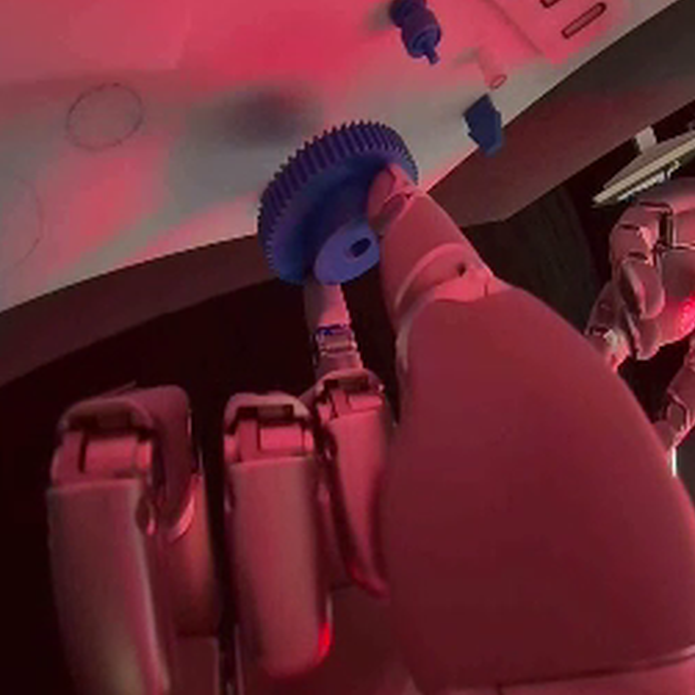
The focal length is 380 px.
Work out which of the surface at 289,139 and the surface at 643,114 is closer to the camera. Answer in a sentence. Of the surface at 289,139 and the surface at 643,114, the camera is closer to the surface at 289,139.
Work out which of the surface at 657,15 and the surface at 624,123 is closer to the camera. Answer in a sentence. Of the surface at 657,15 and the surface at 624,123, the camera is closer to the surface at 657,15.
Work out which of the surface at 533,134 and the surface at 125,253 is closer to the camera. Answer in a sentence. Of the surface at 533,134 and the surface at 125,253, the camera is closer to the surface at 125,253.
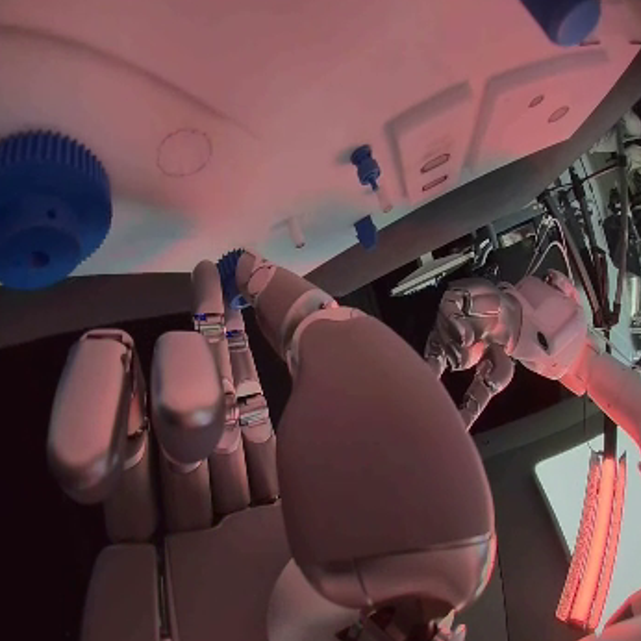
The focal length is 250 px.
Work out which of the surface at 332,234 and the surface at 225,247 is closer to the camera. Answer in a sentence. Of the surface at 332,234 and the surface at 225,247, the camera is closer to the surface at 225,247.
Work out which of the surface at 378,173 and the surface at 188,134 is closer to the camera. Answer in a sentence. Of the surface at 378,173 and the surface at 188,134, the camera is closer to the surface at 188,134.
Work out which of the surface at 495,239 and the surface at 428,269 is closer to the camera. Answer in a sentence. Of the surface at 495,239 and the surface at 428,269, the camera is closer to the surface at 495,239.
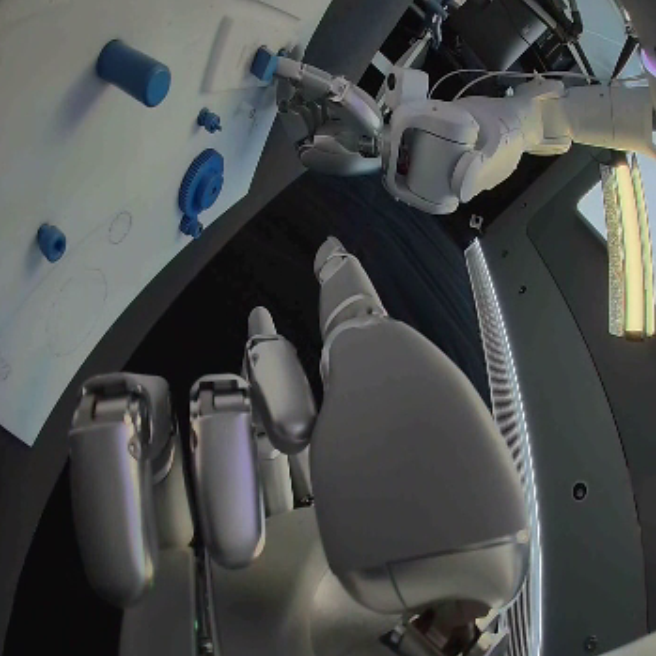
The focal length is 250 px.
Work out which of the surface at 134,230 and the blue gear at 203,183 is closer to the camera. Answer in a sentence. Of the surface at 134,230 and the blue gear at 203,183, the camera is closer to the surface at 134,230.
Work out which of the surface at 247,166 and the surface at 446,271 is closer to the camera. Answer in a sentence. Of the surface at 247,166 and the surface at 446,271, the camera is closer to the surface at 247,166.
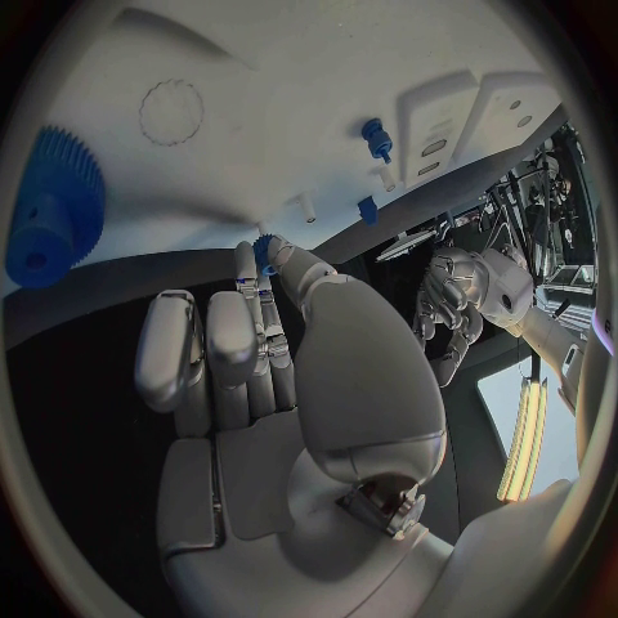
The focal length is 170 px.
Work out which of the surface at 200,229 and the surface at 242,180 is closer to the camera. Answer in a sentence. Of the surface at 200,229 and the surface at 242,180, the camera is closer to the surface at 242,180.
